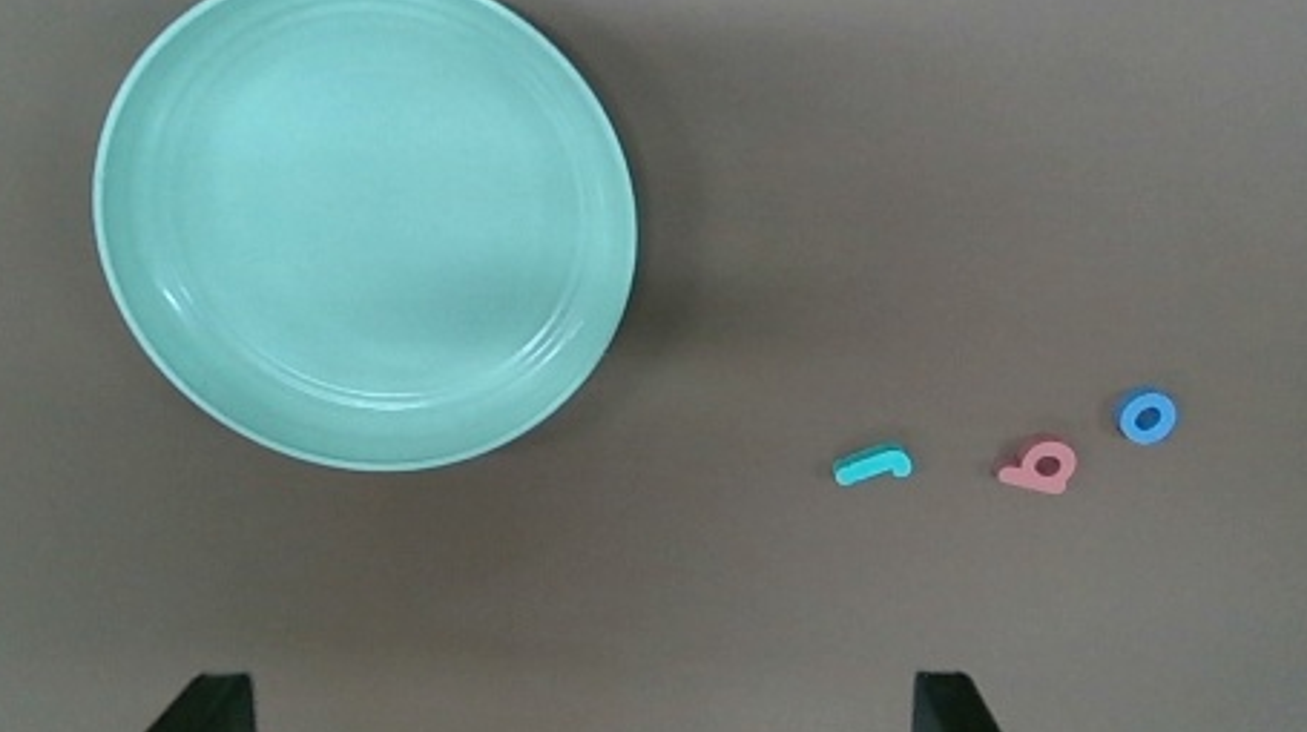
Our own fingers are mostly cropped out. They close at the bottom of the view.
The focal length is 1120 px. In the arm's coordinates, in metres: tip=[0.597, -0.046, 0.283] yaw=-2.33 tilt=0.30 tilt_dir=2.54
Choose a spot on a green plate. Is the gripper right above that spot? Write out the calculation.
Green plate: pixel (366, 205)
Going straight down, the gripper lands at: (593, 168)
Gap right in the picture ≈ -0.087 m
Gap up in the picture ≈ -0.014 m
Picture right, in the arm's axes = (cos(yaw), sin(yaw)) = (cos(-2.33), sin(-2.33)) = (-0.688, -0.725)
Picture up, in the arm's axes = (-sin(yaw), cos(yaw)) = (0.725, -0.688)
Move = gap right × picture right + gap up × picture up = -0.087 × (-0.688, -0.725) + (-0.014) × (0.725, -0.688) = (0.050, 0.073) m
Goal = tip + move = (0.597, -0.046) + (0.050, 0.073) = (0.647, 0.027) m
Distance to move = √(0.050² + 0.073²) = 0.088 m
Lined up (within 0.02 m)? 0.088 ≥ 0.02, so no
